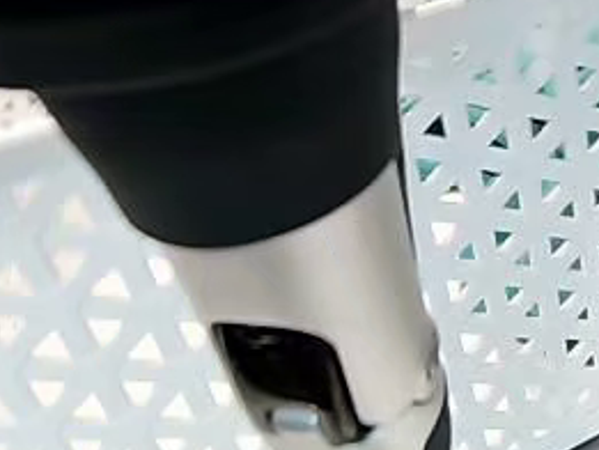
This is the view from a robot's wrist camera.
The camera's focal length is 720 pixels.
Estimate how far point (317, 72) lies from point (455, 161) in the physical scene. I get 9.8 cm.
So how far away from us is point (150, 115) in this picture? 7.0 cm or so.
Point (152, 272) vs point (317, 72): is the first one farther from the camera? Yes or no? Yes.
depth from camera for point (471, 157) 15.9 cm or so.
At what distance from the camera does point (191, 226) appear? Estimated at 8.1 cm.
